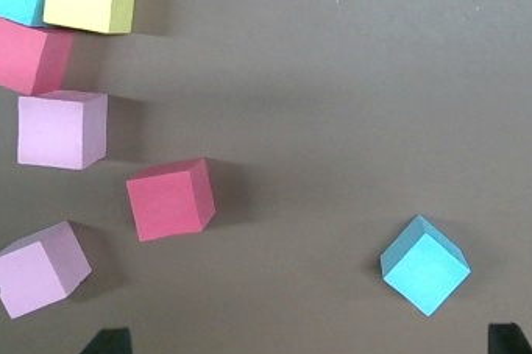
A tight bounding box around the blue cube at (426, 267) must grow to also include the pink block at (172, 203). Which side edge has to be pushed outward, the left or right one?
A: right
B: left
B: left
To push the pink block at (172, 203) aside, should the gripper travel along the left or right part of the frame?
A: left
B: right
A: left
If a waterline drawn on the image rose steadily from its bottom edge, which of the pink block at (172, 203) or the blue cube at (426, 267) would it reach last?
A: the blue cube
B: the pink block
B: the pink block
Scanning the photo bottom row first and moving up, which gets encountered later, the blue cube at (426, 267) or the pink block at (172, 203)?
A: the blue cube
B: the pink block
B: the pink block
